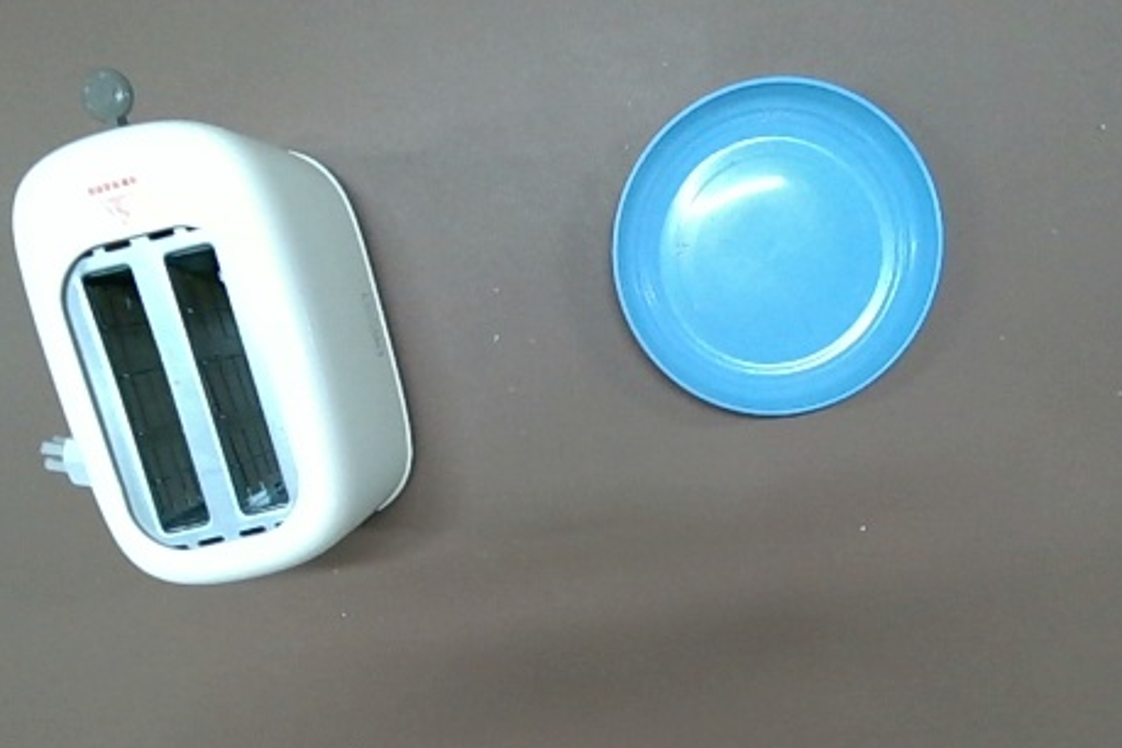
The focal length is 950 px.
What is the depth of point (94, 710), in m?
0.66
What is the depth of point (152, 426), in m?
0.49
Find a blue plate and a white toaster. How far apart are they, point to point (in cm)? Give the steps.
Blue plate: at (781, 238), depth ~ 58.3 cm
White toaster: at (204, 299), depth ~ 47.6 cm
Offset in the image plane ~ 31.8 cm
Depth offset = 58.3 - 47.6 = 10.7 cm
Straight-line distance = sqrt(offset in the image plane**2 + depth offset**2) = sqrt(31.8**2 + 10.7**2) = 33.6 cm
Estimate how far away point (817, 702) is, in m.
0.65
